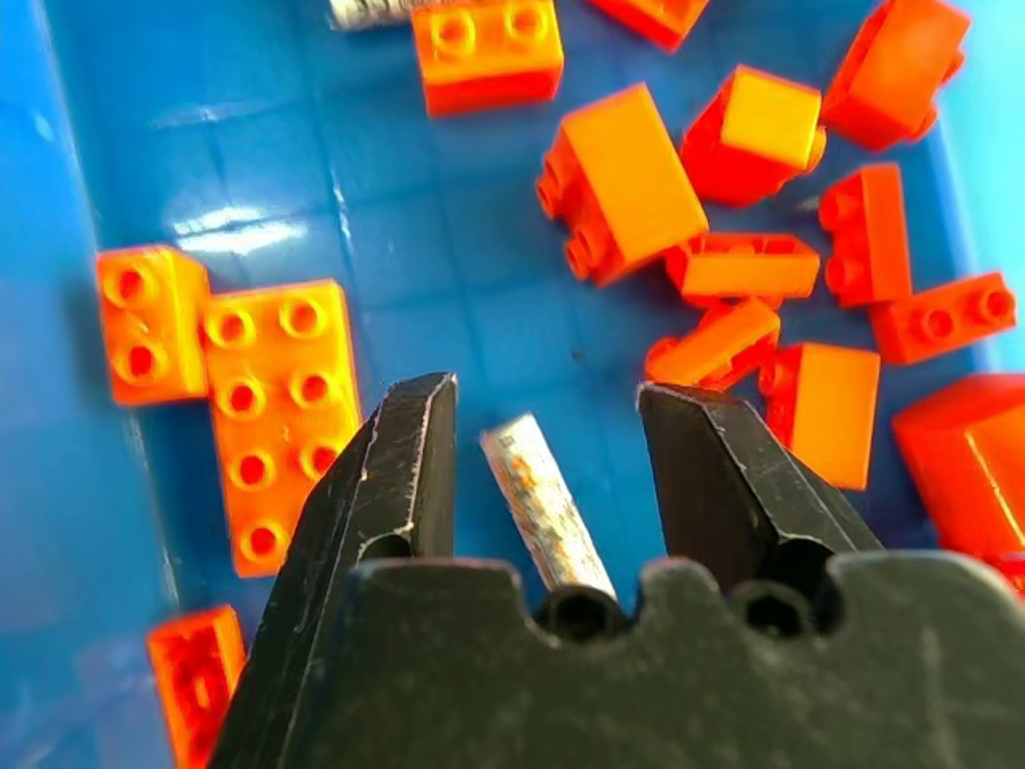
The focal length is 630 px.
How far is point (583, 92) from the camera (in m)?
0.150
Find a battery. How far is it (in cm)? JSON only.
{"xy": [521, 460], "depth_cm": 13.5}
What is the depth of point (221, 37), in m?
0.144
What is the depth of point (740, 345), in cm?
13.6
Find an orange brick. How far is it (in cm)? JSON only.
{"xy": [154, 289], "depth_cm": 12.1}
